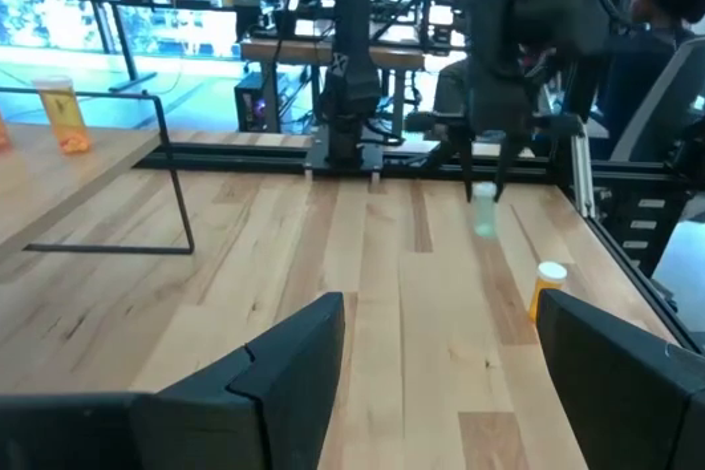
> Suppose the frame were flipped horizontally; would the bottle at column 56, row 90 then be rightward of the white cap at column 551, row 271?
Yes
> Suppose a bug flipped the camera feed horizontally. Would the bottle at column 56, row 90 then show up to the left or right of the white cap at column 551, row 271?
Right
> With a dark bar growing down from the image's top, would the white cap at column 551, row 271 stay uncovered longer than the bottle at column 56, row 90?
Yes
